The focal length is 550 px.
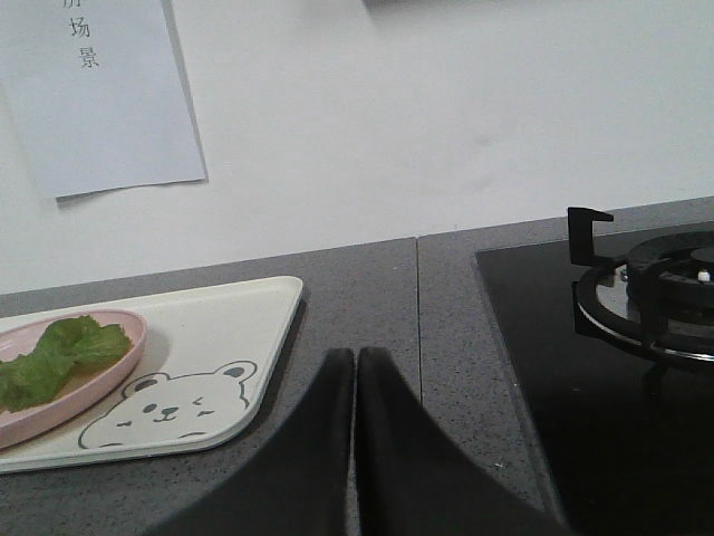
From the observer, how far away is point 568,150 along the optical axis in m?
0.642

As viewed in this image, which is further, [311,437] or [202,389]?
[202,389]

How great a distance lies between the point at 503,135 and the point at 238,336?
37.6 cm

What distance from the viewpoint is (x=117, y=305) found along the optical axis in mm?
597

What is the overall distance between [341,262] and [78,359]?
0.292m

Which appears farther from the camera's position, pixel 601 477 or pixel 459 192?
pixel 459 192

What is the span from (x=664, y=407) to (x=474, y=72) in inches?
16.89

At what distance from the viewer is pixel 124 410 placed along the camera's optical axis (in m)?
0.401

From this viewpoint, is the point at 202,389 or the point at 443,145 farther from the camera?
the point at 443,145

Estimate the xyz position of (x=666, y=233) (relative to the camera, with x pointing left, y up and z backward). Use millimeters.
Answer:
(-305, 14, -555)

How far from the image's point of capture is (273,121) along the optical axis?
2.159ft

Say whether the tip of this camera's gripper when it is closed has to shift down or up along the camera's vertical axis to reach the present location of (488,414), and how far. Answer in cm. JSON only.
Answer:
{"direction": "down", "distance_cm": 6.8}

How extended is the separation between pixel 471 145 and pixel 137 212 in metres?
0.424

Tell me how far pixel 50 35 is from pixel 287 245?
35.9cm

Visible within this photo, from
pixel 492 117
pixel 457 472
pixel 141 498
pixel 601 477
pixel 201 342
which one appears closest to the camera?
pixel 457 472

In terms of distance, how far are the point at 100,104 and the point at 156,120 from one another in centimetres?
6.6

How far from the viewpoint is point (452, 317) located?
1.502 ft

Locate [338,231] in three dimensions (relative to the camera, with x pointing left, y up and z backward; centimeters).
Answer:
(2.4, 2.1, -69.7)

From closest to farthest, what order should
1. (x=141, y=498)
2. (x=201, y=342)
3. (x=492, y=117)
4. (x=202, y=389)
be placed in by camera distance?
(x=141, y=498) → (x=202, y=389) → (x=201, y=342) → (x=492, y=117)

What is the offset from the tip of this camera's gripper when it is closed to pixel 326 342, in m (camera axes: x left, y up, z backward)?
(0.026, -0.047, -0.332)

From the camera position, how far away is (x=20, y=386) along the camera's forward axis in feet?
1.392

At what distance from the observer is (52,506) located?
1.035 ft

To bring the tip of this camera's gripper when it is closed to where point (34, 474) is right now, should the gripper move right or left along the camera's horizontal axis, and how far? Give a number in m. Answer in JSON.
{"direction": "left", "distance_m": 0.202}

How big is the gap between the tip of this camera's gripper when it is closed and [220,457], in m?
0.246

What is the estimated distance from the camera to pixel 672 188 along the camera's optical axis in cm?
64.6

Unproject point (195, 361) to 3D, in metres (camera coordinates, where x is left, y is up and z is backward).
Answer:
(0.133, -0.093, -0.456)

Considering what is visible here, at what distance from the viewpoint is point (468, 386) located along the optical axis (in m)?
0.358
